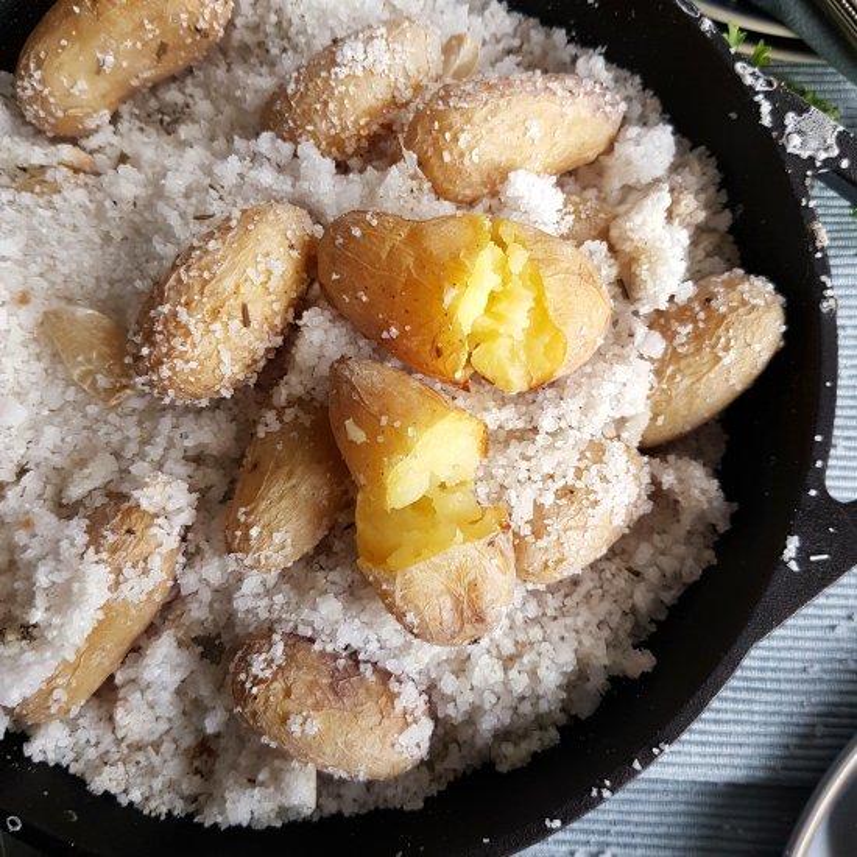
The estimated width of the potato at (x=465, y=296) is 5 centimeters.
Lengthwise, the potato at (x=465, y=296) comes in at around 8 centimeters.
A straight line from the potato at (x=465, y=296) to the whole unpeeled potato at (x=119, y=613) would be 13 centimeters long.
